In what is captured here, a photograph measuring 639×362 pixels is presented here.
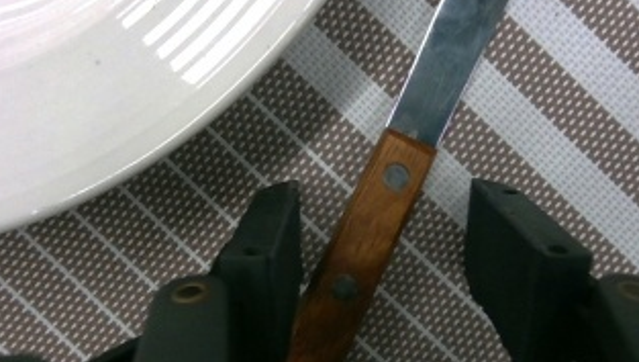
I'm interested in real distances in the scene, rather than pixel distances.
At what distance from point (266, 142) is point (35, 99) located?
49 mm

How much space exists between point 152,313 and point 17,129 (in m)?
0.06

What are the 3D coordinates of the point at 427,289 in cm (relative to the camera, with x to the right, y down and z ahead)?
(2.8, 2.8, 11.2)

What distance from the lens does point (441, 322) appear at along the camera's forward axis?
0.11 metres

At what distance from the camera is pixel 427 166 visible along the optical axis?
0.298 feet

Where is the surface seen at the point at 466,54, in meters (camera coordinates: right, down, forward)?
(0.036, -0.031, 0.105)

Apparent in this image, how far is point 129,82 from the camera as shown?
0.09 metres

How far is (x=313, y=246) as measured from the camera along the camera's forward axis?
0.11 m

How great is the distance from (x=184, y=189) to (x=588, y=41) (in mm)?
107

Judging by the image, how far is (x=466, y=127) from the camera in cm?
10.8

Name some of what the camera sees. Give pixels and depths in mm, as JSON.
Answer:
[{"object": "wooden handle", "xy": [356, 268], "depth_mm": 92}]

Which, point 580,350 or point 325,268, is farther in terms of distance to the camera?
point 325,268

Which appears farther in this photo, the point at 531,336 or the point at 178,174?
the point at 178,174

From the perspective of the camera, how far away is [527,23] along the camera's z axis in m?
0.11

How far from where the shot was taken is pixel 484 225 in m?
0.09

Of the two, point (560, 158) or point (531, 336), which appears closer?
point (531, 336)

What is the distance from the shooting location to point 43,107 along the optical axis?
3.71 inches

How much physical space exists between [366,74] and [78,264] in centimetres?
8.8
